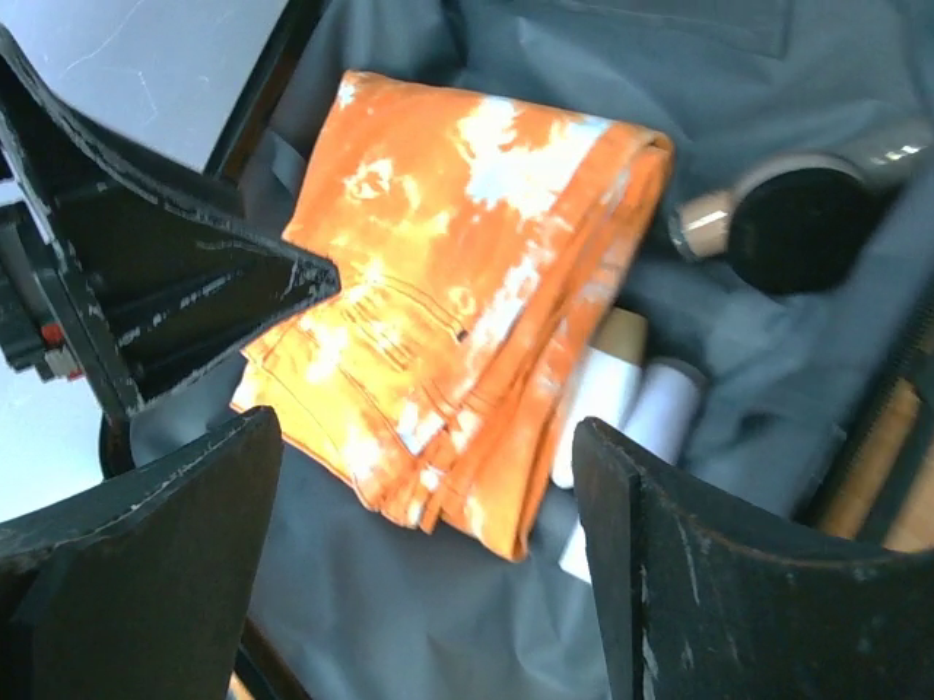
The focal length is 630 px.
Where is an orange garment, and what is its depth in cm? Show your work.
Position in the image: (479, 197)
Endpoints: (365, 505), (513, 101)
Size in pixels = √((513 − 365)² + (505 − 101)²) = 430 px
Physical size ≈ 25.2 cm
Distance = focal length × physical size ÷ size in pixels = 630 × 25.2 ÷ 430 = 36.9 cm
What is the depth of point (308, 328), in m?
0.426
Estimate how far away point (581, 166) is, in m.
0.339
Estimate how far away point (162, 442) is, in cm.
44.4
